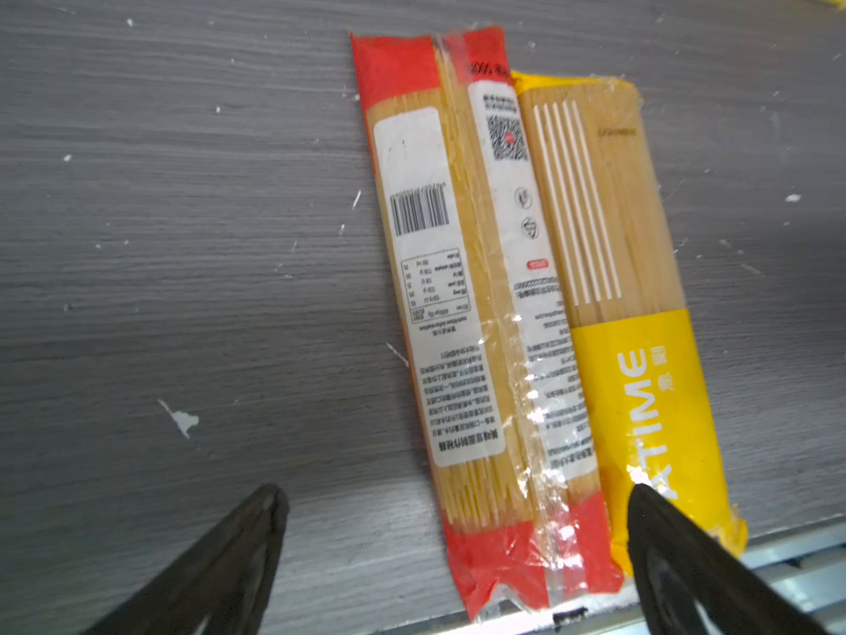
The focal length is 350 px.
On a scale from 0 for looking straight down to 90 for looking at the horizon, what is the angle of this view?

approx. 10°

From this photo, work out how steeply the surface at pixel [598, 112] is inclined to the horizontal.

approx. 2°

